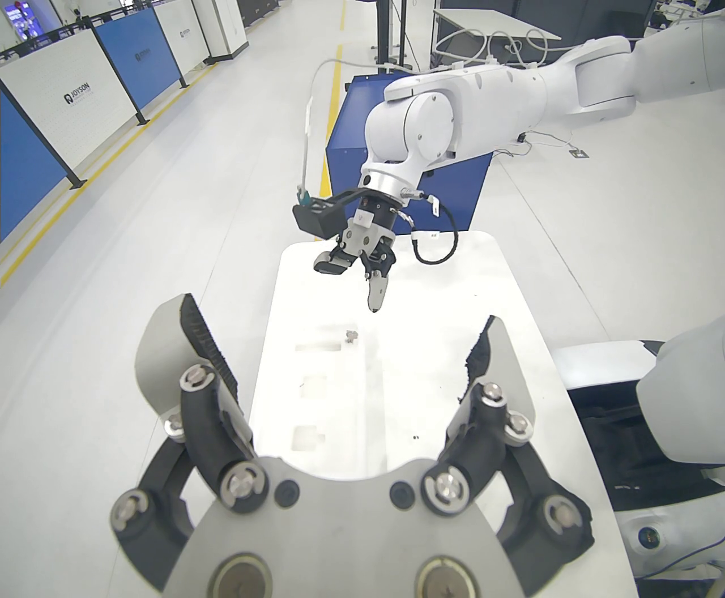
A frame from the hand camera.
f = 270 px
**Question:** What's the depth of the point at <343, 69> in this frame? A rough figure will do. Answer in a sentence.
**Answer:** In this image, the depth of the point at <343, 69> is roughly 143in.

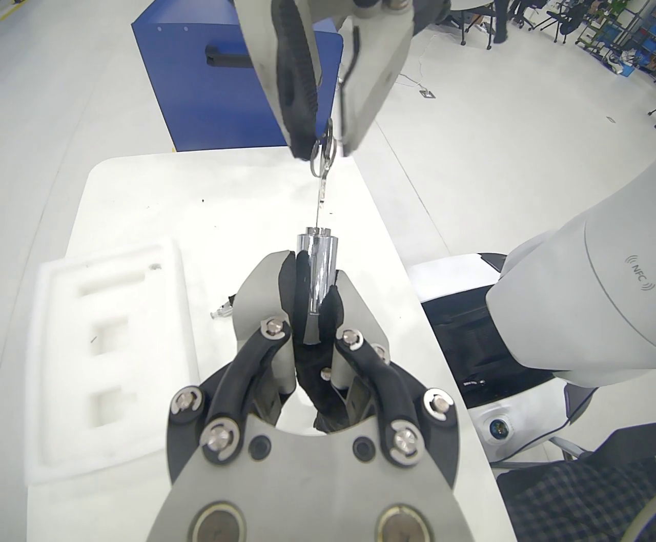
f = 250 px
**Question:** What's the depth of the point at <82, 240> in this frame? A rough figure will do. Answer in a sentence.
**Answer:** In this image, the depth of the point at <82, 240> is roughly 16in.

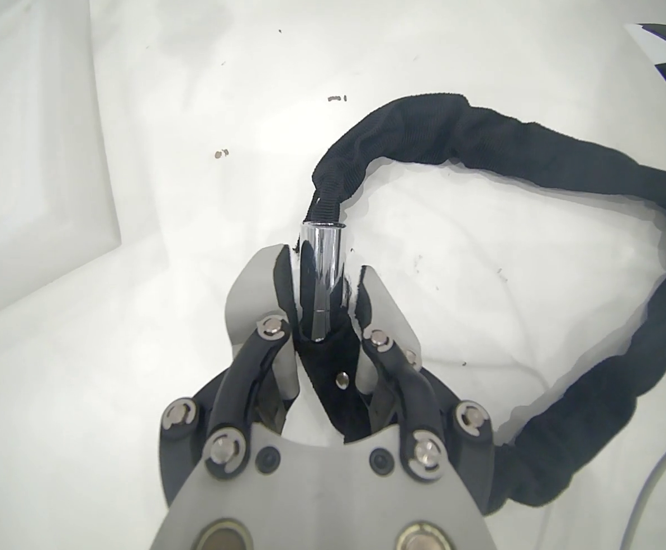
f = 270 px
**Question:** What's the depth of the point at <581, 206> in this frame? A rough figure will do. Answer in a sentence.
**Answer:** In this image, the depth of the point at <581, 206> is roughly 5in.

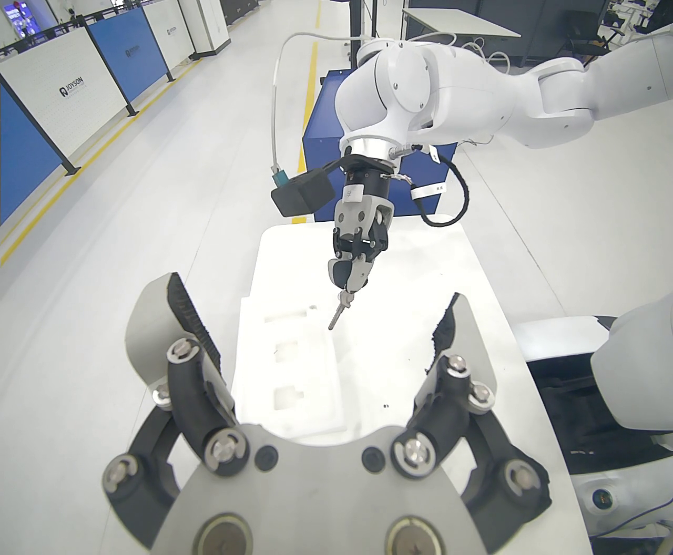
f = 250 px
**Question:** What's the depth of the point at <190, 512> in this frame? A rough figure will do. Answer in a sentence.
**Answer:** In this image, the depth of the point at <190, 512> is roughly 2in.

